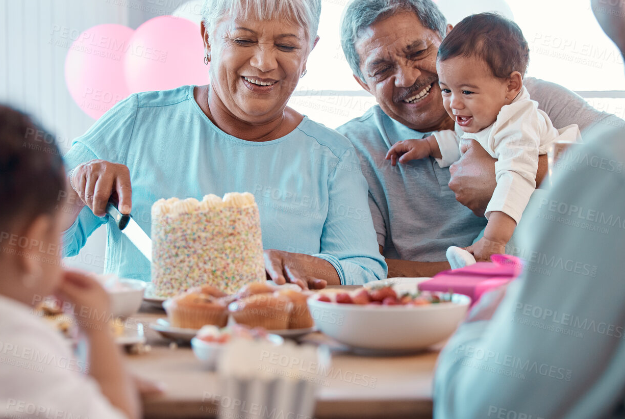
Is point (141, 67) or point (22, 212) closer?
point (22, 212)

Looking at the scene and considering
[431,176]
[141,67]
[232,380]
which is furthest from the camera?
[141,67]

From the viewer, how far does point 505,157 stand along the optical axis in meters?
2.00

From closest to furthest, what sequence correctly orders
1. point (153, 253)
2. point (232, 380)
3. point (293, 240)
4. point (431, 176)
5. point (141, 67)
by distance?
point (232, 380), point (153, 253), point (293, 240), point (431, 176), point (141, 67)

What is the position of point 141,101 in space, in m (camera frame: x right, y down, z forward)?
(-0.47, -0.30, 1.97)

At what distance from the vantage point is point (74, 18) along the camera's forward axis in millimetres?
3598

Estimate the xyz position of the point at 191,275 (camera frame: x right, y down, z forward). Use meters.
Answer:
(-0.21, 0.11, 1.25)

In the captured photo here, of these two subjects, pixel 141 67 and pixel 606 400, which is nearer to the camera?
pixel 606 400

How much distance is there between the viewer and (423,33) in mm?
2227

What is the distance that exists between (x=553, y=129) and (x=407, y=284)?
1.03 meters

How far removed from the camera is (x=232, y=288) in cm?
126

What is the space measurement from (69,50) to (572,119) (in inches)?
92.2

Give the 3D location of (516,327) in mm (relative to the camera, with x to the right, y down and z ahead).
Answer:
(189, 109, 662)

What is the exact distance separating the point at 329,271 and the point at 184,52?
1634mm

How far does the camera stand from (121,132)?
1899 mm

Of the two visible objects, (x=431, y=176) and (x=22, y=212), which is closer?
(x=22, y=212)

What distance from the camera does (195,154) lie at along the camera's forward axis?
1884 mm

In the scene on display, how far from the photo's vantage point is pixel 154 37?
2948 millimetres

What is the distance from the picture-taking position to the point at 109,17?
12.8 feet

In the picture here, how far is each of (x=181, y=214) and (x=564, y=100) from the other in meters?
1.49

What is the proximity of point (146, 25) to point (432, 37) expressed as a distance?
4.42ft

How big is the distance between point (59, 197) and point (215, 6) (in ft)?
4.09

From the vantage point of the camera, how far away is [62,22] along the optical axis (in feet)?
11.5
